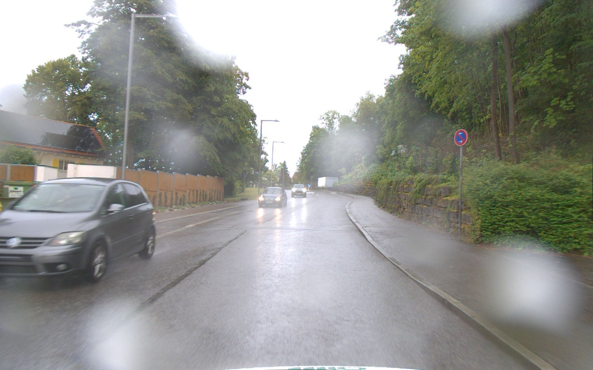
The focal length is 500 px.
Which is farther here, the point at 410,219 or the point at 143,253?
the point at 410,219

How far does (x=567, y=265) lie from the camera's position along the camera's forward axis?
9296mm

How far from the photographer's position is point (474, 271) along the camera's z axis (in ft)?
28.5

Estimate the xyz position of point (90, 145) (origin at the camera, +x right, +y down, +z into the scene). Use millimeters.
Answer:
(-17415, -2921, 41157)

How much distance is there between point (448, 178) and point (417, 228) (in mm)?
2562

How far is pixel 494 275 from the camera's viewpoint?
8.32 m

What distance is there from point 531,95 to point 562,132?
3.16 meters

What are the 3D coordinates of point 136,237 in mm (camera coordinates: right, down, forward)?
(-3003, 962, 9056)

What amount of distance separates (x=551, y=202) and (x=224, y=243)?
320 inches

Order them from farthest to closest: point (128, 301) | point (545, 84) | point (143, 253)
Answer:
1. point (545, 84)
2. point (143, 253)
3. point (128, 301)

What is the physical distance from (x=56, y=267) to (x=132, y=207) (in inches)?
69.9

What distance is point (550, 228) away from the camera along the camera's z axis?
11445 mm

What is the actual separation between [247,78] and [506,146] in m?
41.6

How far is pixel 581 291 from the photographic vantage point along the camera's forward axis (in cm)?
706

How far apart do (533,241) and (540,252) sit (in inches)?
28.9

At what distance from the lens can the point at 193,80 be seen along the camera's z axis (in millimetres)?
39080

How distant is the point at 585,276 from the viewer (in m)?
8.19

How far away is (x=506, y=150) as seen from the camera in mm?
21105

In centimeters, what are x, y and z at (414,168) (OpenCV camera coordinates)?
(566, -66, 2504)

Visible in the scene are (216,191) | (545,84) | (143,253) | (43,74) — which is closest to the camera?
(143,253)

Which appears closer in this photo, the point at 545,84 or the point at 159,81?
the point at 545,84

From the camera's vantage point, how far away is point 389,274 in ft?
29.0

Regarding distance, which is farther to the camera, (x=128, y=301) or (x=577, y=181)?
(x=577, y=181)
